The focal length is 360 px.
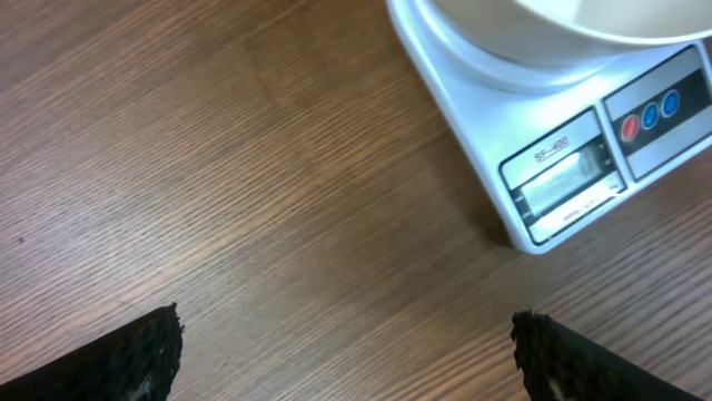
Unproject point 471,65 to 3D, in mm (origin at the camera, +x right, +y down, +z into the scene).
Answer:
(57, -69, 182)

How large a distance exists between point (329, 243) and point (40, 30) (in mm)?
195

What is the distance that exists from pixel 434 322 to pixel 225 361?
0.410 feet

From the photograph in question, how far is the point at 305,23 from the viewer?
0.21 m

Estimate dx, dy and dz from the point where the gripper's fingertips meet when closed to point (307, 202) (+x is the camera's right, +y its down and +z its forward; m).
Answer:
(-0.028, -0.033, 0.114)

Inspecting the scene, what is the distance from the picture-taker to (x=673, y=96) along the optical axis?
0.21m

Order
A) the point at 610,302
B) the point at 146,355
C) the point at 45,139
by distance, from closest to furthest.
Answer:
the point at 146,355
the point at 45,139
the point at 610,302

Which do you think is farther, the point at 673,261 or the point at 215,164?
the point at 673,261

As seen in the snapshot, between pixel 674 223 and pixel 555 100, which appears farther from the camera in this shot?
pixel 674 223

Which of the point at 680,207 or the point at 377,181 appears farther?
the point at 680,207

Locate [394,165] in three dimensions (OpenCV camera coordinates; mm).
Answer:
(22, -21, 214)

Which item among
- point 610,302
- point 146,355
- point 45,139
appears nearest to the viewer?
point 146,355

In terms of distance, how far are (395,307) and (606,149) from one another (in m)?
0.15

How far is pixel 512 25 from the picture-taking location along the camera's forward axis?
0.13m

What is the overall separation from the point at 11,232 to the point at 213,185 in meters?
0.11

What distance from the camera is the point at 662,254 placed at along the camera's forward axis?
0.764ft

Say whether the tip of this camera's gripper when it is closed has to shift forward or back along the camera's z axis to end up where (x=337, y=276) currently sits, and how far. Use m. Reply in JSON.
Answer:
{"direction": "forward", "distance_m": 0.117}

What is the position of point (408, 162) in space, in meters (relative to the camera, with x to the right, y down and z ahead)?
(0.030, -0.024, 0.215)

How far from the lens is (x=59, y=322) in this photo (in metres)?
0.20

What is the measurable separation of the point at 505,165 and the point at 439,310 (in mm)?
94

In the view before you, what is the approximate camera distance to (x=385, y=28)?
0.21 meters

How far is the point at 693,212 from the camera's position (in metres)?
0.23

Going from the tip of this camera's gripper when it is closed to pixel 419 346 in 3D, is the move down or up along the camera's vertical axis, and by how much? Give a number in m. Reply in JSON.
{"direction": "down", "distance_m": 0.054}

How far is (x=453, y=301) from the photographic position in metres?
0.22

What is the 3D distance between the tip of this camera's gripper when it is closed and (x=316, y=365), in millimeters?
135

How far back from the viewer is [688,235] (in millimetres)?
234

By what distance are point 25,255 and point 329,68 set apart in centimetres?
19.7
